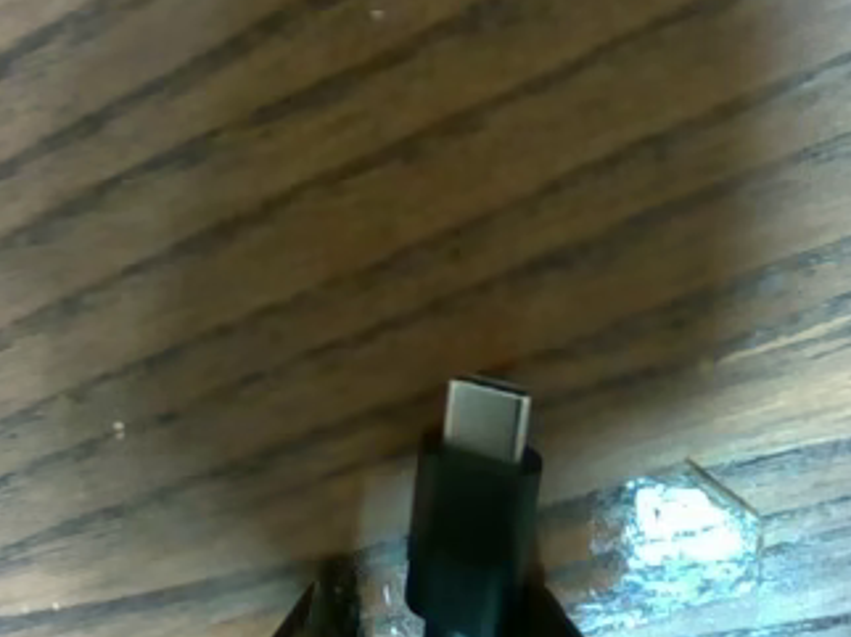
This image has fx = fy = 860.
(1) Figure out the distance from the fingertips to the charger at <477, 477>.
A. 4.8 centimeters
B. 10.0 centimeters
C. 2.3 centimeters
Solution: C.
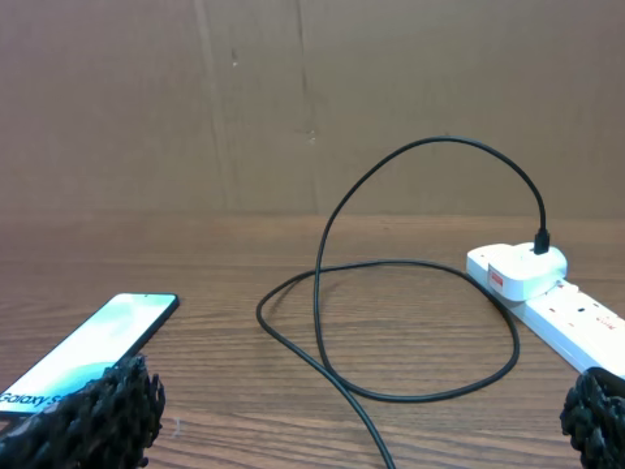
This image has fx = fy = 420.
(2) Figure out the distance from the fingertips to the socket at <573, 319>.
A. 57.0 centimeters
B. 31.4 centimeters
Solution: B.
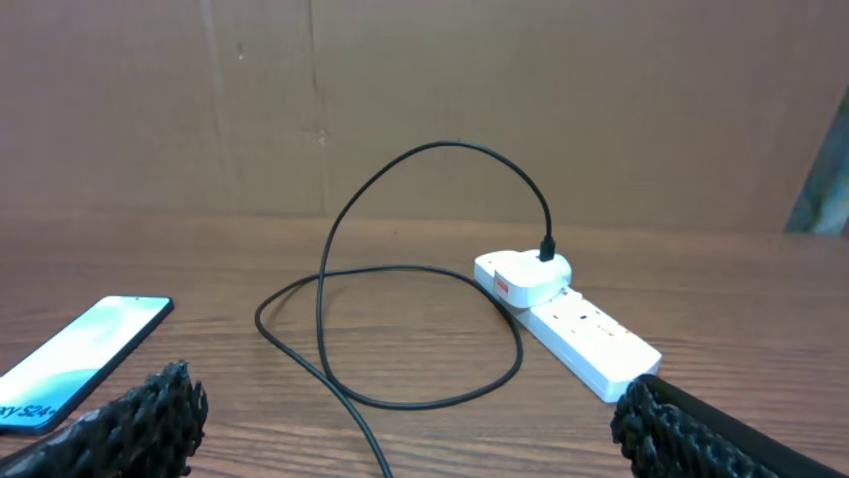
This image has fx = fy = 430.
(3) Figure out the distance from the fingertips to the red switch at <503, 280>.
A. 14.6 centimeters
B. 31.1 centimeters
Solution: B.
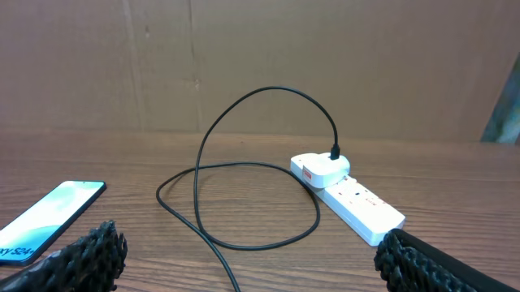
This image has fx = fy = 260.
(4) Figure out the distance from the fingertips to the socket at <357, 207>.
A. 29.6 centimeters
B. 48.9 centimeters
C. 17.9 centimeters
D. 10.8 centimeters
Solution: A.
